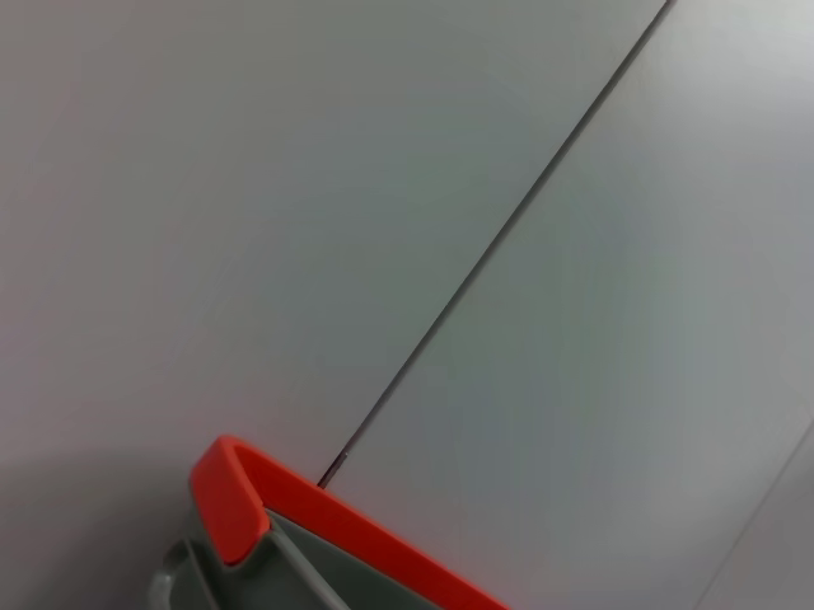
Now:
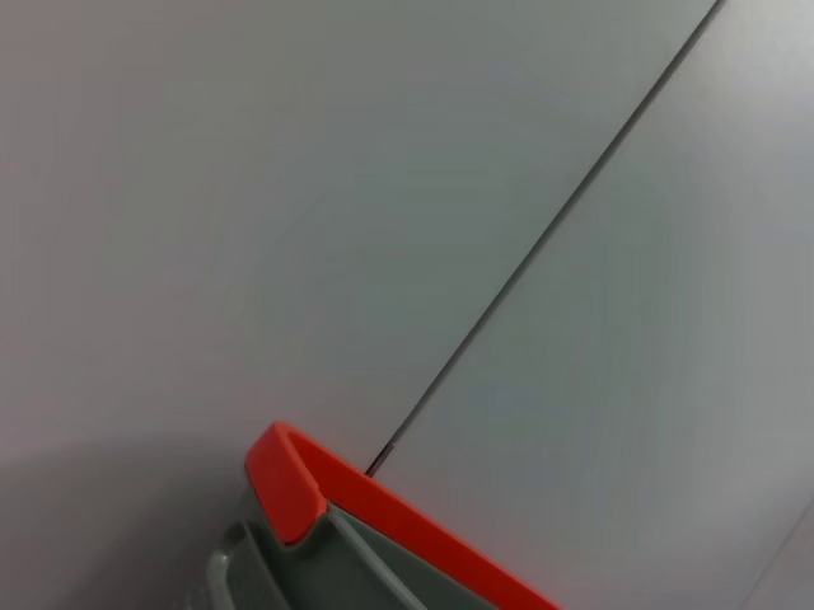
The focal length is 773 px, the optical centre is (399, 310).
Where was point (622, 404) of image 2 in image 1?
[576, 405]
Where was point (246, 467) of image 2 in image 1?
[190, 483]
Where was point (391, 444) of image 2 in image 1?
[344, 452]
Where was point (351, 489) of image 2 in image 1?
[303, 501]
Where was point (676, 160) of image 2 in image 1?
[624, 162]
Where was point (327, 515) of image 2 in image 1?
[270, 534]
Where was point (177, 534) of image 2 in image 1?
[123, 552]
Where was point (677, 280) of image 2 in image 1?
[627, 280]
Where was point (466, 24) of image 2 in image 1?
[411, 27]
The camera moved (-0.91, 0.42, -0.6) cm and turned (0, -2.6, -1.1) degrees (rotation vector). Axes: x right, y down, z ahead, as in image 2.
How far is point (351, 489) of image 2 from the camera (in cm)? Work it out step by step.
Match in image 1: (303, 501)
Lens distortion: small
With the camera's turn undone = (303, 501) rotated by (0, 2.6, 1.1) degrees = (335, 499)
Parallax in x = 335 − 351 = -16 px
Pixels from centre = 335 − 399 = -64 px
Depth = (focal length × move right − pixels from centre × move ahead) / parallax = (773 × (-0.91) − (-64) × (-0.6)) / (-16) = (-703.43 − 38.4) / (-16) = -741.83 / (-16) = 46.4 cm
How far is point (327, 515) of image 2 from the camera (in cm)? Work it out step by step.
Match in image 1: (270, 534)
Lens distortion: small
With the camera's turn undone = (270, 534) rotated by (0, 2.6, 1.1) degrees = (302, 530)
Parallax in x = 302 − 327 = -25 px
Pixels from centre = 302 − 399 = -97 px
Depth = (focal length × move right − pixels from centre × move ahead) / parallax = (773 × (-0.91) − (-97) × (-0.6)) / (-25) = (-703.43 − 58.2) / (-25) = -761.63 / (-25) = 30.5 cm
